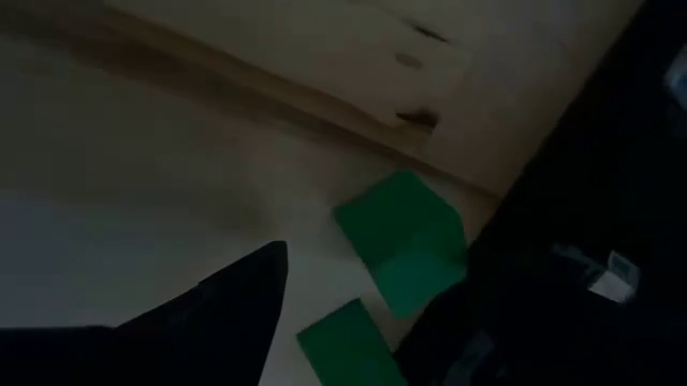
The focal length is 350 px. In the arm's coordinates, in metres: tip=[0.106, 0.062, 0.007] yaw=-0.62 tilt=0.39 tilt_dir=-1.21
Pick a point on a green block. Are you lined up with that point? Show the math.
Green block: pixel (399, 223)
Spot straight below the gripper: (380, 253)
Gap right in the picture ≈ 0.007 m
Gap up in the picture ≈ 0.010 m
Picture right, in the arm's axes = (cos(yaw), sin(yaw)) = (cos(-0.62), sin(-0.62)) = (0.814, -0.581)
Picture up, in the arm's axes = (-sin(yaw), cos(yaw)) = (0.581, 0.814)
Move = gap right * picture right + gap up * picture up = 0.007 * (0.814, -0.581) + 0.010 * (0.581, 0.814) = (0.012, 0.004) m
Goal = tip + move = (0.106, 0.062) + (0.012, 0.004) = (0.118, 0.066) m
Length of the move = sqrt(0.012^2 + 0.004^2) = 0.013 m
Lined up (within 0.02 m)? 0.013 < 0.02, so yes
